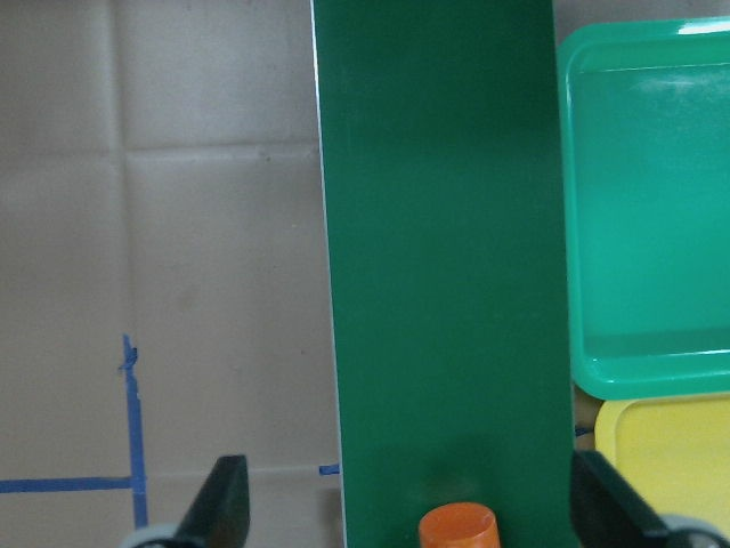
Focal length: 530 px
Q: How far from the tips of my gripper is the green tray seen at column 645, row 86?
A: 0.363 m
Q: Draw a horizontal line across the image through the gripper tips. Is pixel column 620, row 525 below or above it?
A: below
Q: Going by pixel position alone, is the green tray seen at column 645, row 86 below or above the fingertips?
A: above
